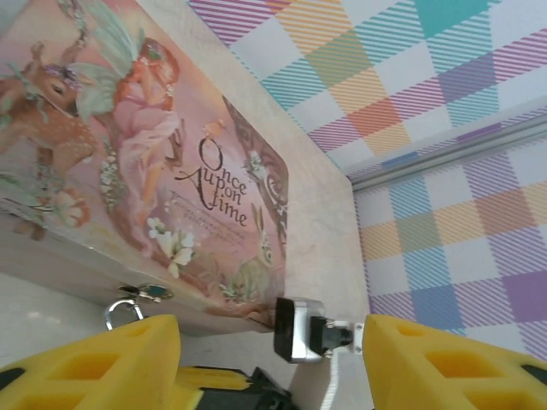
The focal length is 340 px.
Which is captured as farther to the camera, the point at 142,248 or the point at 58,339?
the point at 58,339

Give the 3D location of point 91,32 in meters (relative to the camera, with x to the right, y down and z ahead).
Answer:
(-0.100, -0.099, 0.188)

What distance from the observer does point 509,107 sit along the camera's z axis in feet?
2.23

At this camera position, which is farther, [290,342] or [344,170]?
[344,170]

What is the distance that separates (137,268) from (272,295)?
124 millimetres

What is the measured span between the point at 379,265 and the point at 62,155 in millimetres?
764

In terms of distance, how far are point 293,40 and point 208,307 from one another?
46.1 centimetres

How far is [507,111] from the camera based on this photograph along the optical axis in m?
0.69

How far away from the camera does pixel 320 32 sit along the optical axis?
51.8 cm

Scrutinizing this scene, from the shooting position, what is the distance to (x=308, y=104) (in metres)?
0.65

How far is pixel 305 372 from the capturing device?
23.1 centimetres

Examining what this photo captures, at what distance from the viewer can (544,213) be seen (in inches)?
25.96

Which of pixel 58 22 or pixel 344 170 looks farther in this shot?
pixel 344 170

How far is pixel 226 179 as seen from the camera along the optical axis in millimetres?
259

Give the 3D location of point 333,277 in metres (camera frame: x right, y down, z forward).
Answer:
(0.115, 0.126, 0.595)

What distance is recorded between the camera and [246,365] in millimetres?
344

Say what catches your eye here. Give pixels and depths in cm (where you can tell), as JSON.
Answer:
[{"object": "shackle", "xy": [120, 312]}, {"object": "tin", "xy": [146, 145], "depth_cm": 20.1}]

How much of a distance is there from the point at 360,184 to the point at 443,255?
0.872 ft
